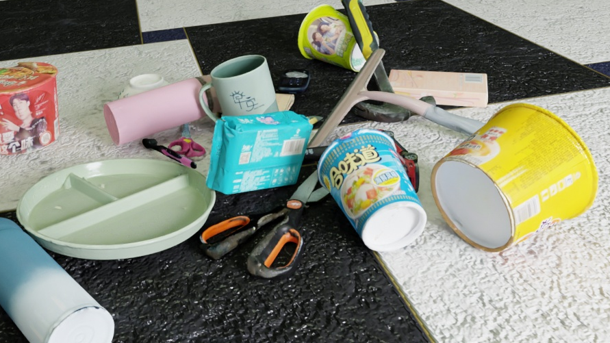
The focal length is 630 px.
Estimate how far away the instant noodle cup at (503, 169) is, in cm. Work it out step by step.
Opposite edges: (455, 232), (575, 132)
Physical size parallel to the image plane: about 16.5 cm
Apparent size = sqrt((575 - 455)^2 + (232 - 132)^2) = 156 px
Depth = focal length * physical size / apparent size = 630 * 16.5 / 156 = 66.6 cm
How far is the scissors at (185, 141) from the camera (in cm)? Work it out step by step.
Opposite edges: (180, 136), (205, 154)
Physical size parallel to the image plane: about 4.6 cm
Apparent size = sqrt((205 - 180)^2 + (154 - 136)^2) = 31 px
Depth = focal length * physical size / apparent size = 630 * 4.6 / 31 = 93.5 cm
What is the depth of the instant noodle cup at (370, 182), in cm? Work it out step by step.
Opposite edges: (344, 135), (400, 247)
Physical size parallel to the image plane: about 13.7 cm
Apparent size = sqrt((400 - 344)^2 + (247 - 135)^2) = 125 px
Depth = focal length * physical size / apparent size = 630 * 13.7 / 125 = 69.0 cm
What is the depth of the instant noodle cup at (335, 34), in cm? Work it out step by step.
Opposite edges: (297, 40), (365, 59)
Physical size parallel to the image plane: about 13.4 cm
Apparent size = sqrt((365 - 297)^2 + (59 - 40)^2) = 71 px
Depth = focal length * physical size / apparent size = 630 * 13.4 / 71 = 118.9 cm
